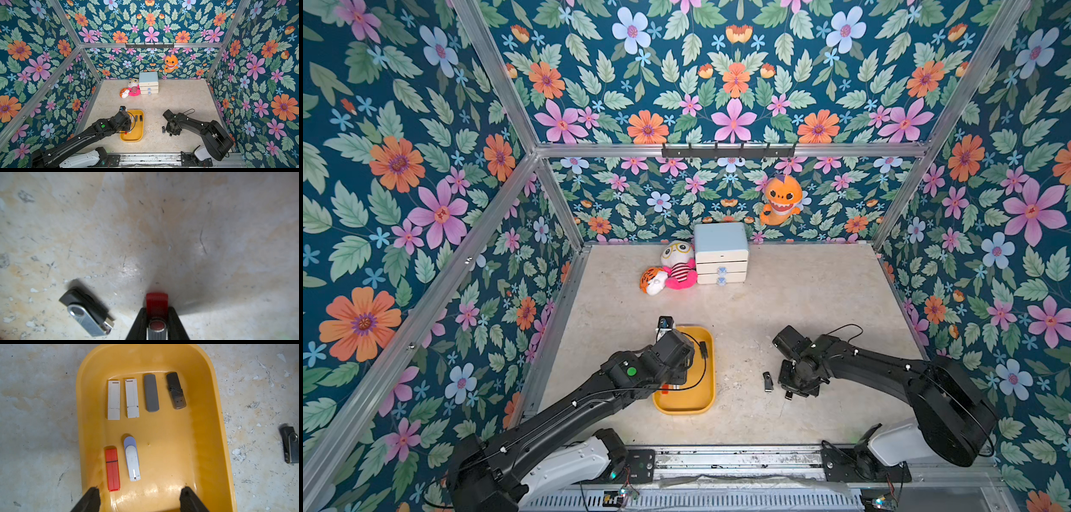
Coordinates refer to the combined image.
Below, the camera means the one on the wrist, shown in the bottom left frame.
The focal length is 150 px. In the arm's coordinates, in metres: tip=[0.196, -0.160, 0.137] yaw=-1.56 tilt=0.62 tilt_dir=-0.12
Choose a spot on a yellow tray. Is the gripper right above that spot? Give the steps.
Yellow tray: at (221, 415)
Going straight down, the gripper lands at: (135, 460)
Gap right in the picture ≈ 0.098 m
Gap up in the picture ≈ 0.057 m
Picture right, in the arm's axes = (cos(yaw), sin(yaw)) = (cos(-1.56), sin(-1.56)) = (0.011, -1.000)
Picture up, in the arm's axes = (-sin(yaw), cos(yaw)) = (1.000, 0.011)
Move = gap right · picture right + gap up · picture up = 0.098 · (0.011, -1.000) + 0.057 · (1.000, 0.011) = (0.058, -0.097) m
Goal = tip + move = (0.196, -0.160) + (0.058, -0.097) = (0.254, -0.257) m
Distance to move = √(0.058² + (-0.097)²) = 0.113 m
Lined up (within 0.02 m)? 0.113 ≥ 0.02, so no
